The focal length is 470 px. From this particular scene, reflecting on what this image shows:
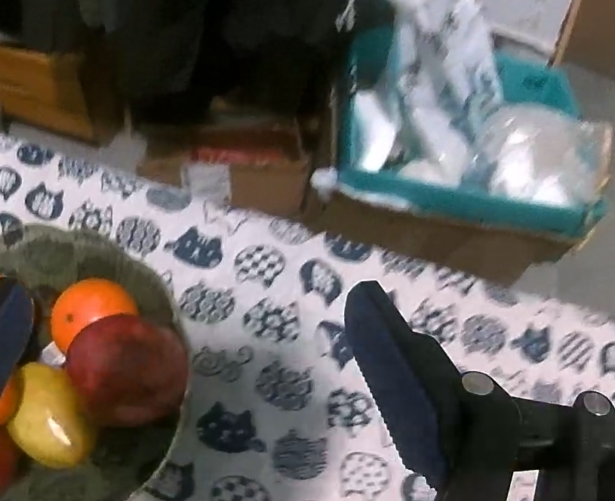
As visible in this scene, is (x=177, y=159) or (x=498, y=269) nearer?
(x=498, y=269)

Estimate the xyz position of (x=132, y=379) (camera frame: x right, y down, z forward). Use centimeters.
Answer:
(-9.1, 7.3, 23.5)

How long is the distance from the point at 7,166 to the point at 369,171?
362mm

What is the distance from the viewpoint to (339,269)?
0.372m

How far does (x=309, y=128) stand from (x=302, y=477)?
0.600m

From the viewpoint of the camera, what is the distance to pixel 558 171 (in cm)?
51.2

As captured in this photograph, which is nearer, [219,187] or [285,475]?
[285,475]

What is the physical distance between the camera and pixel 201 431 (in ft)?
0.956

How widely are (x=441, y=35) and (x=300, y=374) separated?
1.172 ft

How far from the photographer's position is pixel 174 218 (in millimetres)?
374

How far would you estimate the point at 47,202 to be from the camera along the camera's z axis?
0.370 meters

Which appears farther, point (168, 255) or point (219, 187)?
point (219, 187)

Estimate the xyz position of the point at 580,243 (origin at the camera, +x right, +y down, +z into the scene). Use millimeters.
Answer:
(350, 9, 520)

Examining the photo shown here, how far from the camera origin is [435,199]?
0.491m

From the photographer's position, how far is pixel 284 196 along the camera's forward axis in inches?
28.56

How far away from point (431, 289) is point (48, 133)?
2.680 ft

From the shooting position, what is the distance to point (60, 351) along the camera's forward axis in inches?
11.45

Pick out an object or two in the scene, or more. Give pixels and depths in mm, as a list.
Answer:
- bowl (26, 258): 348 mm
- teal bin (472, 197): 484 mm
- bench (358, 431): 320 mm
